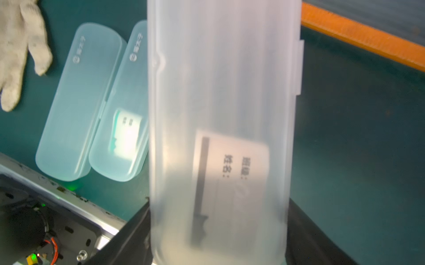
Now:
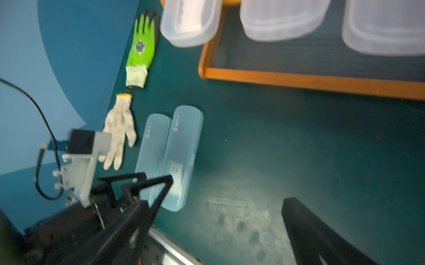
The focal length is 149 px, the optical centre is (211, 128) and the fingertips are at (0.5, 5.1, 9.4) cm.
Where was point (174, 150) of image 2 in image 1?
[127, 91]
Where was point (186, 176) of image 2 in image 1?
[147, 133]
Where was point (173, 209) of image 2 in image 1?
[121, 178]
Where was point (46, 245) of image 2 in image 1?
out of view
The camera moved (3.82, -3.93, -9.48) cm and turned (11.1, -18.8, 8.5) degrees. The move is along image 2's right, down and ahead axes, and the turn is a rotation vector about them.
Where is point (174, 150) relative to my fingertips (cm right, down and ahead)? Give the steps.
In image 1: (127, 91)
Lens distortion: small, but non-square pixels can throw off triangulation
Depth by eye ≈ 34.1 cm
Right of the camera ≈ -8.5 cm
Down from the camera ≈ 4.6 cm
From the fingertips = (right, down, depth) - fingertips = (-8.5, 4.6, 34.1) - (0.5, 5.1, 9.4) = (-9.0, -0.5, 24.7) cm
Between the fingers? no
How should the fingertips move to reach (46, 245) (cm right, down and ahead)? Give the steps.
In image 1: out of view, so can't triangulate
Depth by eye ≈ 15.4 cm
Right of the camera ≈ -17.1 cm
Down from the camera ≈ 11.2 cm
From the fingertips = (right, down, depth) - fingertips = (-17.1, 11.2, 15.4) - (0.5, 5.1, 9.4) = (-17.6, 6.1, 6.0) cm
Between the fingers? no
